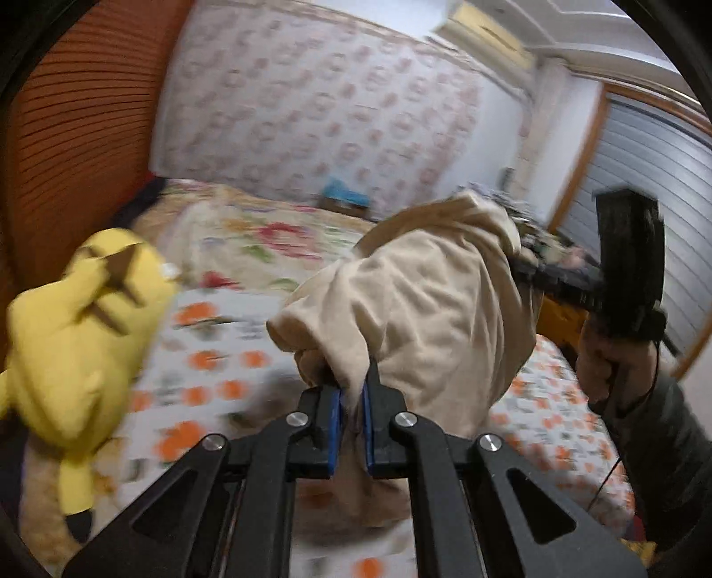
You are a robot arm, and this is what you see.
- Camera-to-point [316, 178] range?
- 1.862 m
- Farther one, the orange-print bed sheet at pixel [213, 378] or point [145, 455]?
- the orange-print bed sheet at pixel [213, 378]
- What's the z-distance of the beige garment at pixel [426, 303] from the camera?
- 0.139 m
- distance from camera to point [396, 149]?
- 1.823 m
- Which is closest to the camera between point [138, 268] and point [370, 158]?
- point [138, 268]
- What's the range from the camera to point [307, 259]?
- 0.958 m
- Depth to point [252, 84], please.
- 1.318 m
